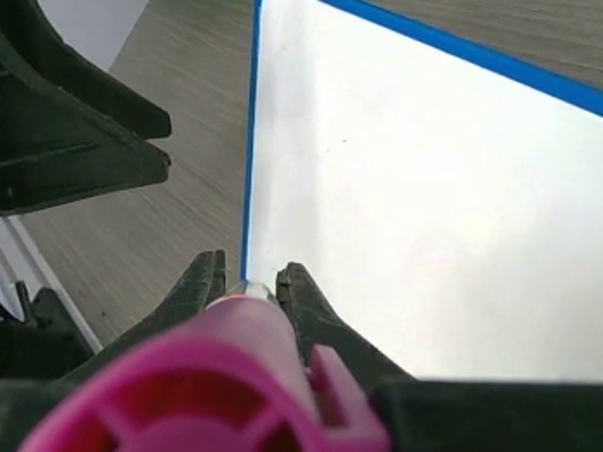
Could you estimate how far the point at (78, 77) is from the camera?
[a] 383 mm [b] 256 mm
a
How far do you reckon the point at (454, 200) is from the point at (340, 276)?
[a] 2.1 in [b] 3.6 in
b
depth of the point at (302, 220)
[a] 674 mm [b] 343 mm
b
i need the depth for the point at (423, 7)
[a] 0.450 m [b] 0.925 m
a
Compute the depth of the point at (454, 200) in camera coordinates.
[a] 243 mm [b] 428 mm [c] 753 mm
a
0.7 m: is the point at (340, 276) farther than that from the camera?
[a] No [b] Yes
a
